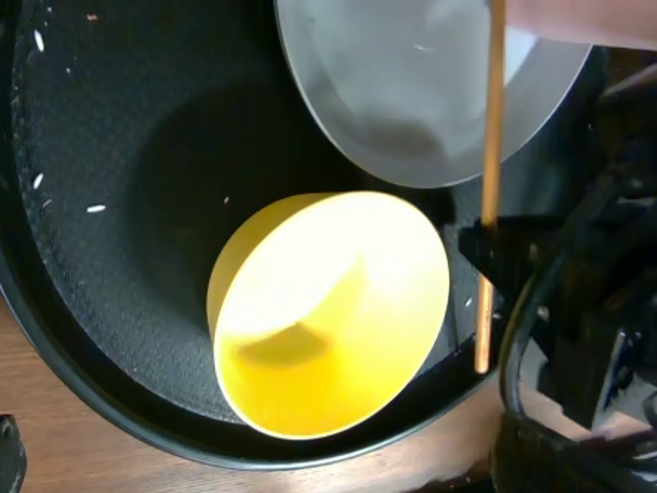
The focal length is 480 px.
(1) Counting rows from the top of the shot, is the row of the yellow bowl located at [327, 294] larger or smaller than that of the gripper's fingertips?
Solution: smaller
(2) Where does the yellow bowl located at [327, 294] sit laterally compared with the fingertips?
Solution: right by 1.4 in
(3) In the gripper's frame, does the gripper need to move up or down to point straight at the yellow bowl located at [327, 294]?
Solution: down
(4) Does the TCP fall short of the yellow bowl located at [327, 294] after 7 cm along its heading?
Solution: yes
